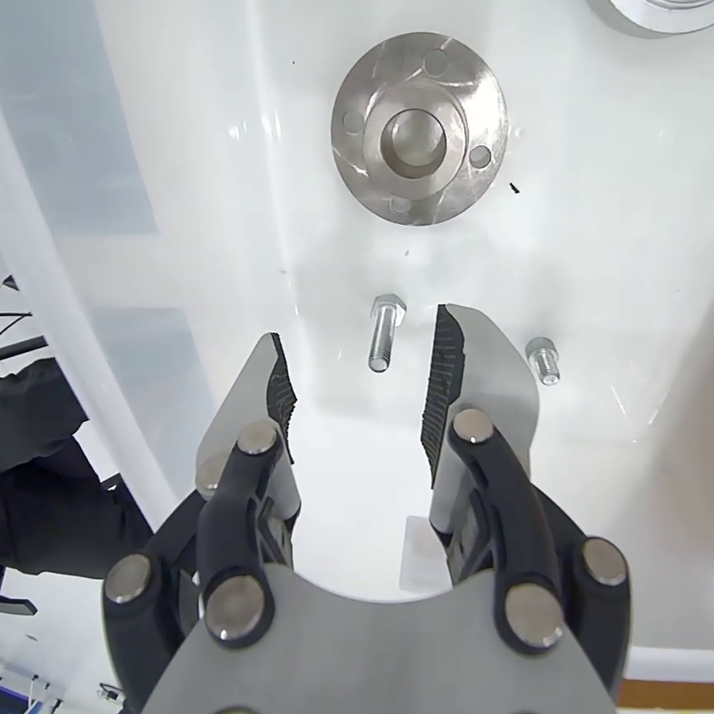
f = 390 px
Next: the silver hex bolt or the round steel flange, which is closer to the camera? the round steel flange
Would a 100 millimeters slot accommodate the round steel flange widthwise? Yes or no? yes
